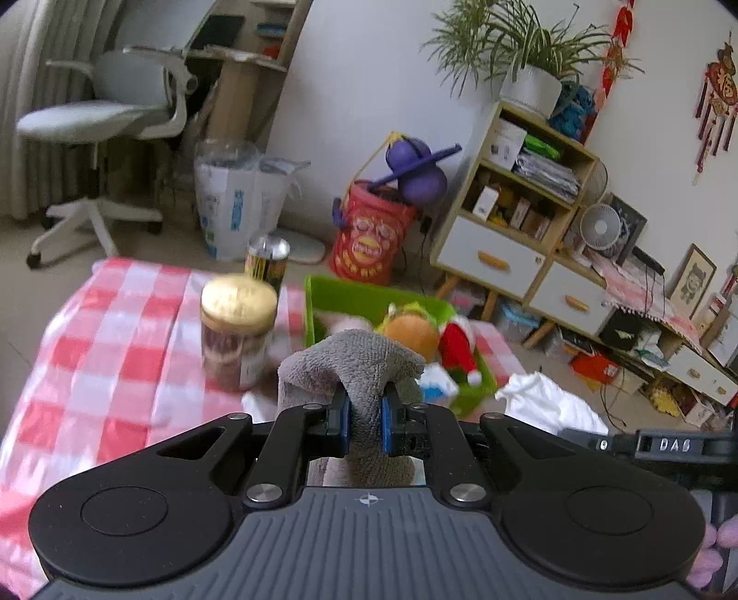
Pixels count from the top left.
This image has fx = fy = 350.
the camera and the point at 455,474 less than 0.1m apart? yep
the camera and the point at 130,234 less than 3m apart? yep
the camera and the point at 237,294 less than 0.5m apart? yep
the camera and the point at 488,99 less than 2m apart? yep
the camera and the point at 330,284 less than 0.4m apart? nope
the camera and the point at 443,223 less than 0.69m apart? nope
